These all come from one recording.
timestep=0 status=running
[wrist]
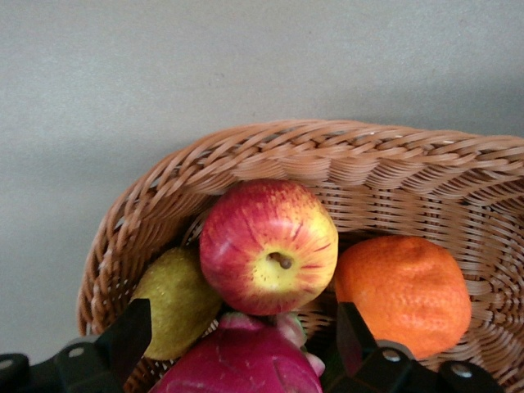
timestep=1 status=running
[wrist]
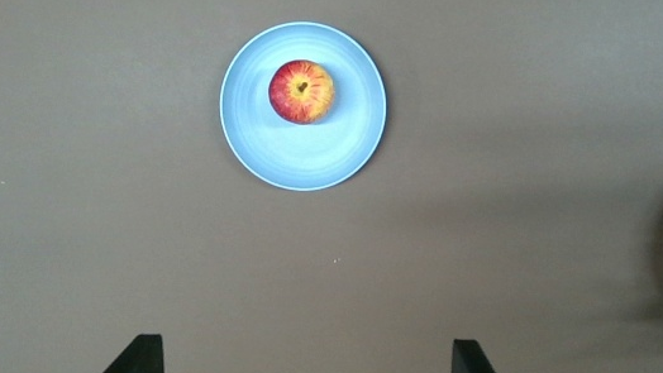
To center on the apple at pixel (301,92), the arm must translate left.
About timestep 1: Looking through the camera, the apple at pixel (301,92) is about 54.0 cm away.
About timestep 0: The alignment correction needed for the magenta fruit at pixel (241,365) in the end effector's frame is 0.1 cm left and 2.3 cm down.
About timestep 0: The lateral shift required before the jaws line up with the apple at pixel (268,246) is 1.2 cm right.
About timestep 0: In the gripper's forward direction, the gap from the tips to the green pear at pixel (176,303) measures 0.7 cm.
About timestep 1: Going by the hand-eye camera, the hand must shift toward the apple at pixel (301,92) up.
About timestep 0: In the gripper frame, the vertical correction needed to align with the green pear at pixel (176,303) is 0.6 cm up.
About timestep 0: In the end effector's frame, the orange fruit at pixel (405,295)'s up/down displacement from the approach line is 1.3 cm up.
